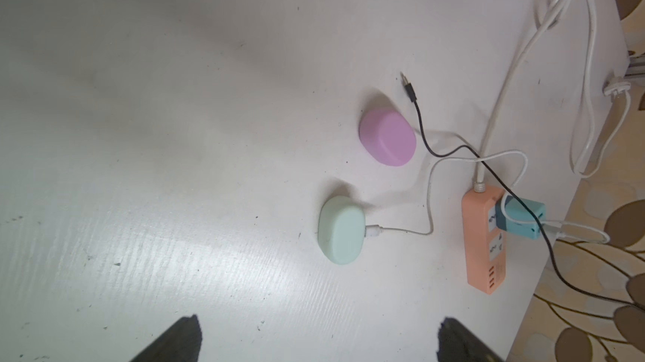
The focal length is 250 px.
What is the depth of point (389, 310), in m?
0.319
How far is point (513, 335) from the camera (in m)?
0.548
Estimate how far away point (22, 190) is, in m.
0.138
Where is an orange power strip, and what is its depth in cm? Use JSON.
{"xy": [485, 245], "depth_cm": 34.1}
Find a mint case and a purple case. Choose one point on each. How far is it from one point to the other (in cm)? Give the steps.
Mint case: pixel (340, 229), depth ≈ 22.9 cm
Purple case: pixel (388, 136), depth ≈ 22.0 cm
Gap across the image ≈ 8.8 cm
Depth gap = 22.9 − 22.0 = 0.9 cm
Distance = √(gap across the image² + depth gap²) = √(8.8² + 0.9²) = 8.8 cm
